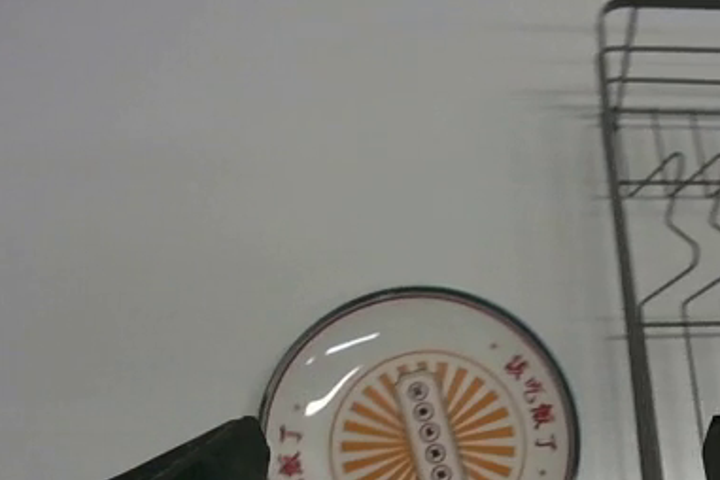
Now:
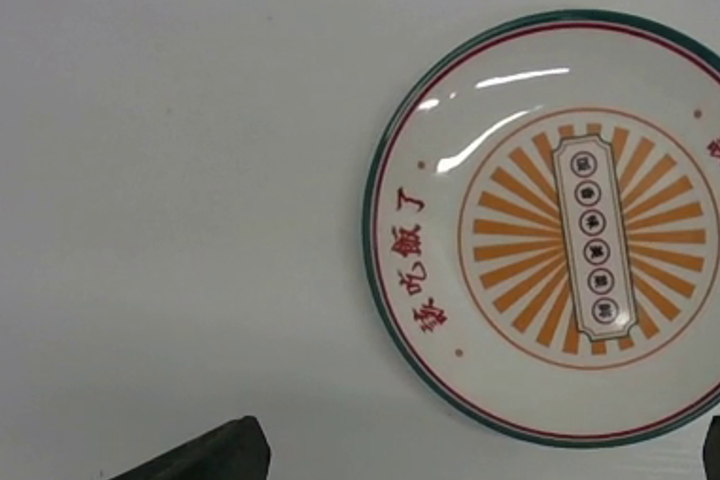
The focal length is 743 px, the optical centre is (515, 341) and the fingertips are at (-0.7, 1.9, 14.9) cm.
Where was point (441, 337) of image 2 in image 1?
out of view
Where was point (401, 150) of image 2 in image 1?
[280, 399]
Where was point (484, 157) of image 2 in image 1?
[344, 396]
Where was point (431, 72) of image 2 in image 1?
[298, 341]
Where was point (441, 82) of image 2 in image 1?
[305, 348]
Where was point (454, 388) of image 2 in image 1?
out of view
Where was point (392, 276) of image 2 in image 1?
out of view
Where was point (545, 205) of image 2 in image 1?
[392, 424]
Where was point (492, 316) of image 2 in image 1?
out of view
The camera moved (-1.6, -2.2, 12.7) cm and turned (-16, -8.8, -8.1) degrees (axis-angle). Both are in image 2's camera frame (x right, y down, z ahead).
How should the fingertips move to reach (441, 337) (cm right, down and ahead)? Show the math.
In image 1: out of view, so can't triangulate
Depth ≈ 34.5 cm
Right of the camera = (x − centre x) × depth / focal length = (441 − 515) × 34.5 / 743 = -3.4 cm
Down from the camera = (y − centre y) × depth / focal length = (337 − 341) × 34.5 / 743 = -0.2 cm
From the fingertips = (right, down, depth) − fingertips = (-3.4, -0.2, 34.5) − (-0.7, 1.9, 14.9) = (-2.7, -2.1, 19.6) cm
If I closed now, would that point be between the fingertips? no
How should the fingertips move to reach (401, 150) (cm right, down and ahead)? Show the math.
In image 1: (280, 399)
Lens distortion: small, but there's too little parallax to triangulate reliably
Depth ≈ 34.1 cm
Right of the camera = (x − centre x) × depth / focal length = (401 − 515) × 34.1 / 743 = -5.2 cm
Down from the camera = (y − centre y) × depth / focal length = (150 − 341) × 34.1 / 743 = -8.8 cm
From the fingertips = (right, down, depth) − fingertips = (-5.2, -8.8, 34.1) − (-0.7, 1.9, 14.9) = (-4.5, -10.7, 19.2) cm
If I closed now, would that point be between the fingertips? no
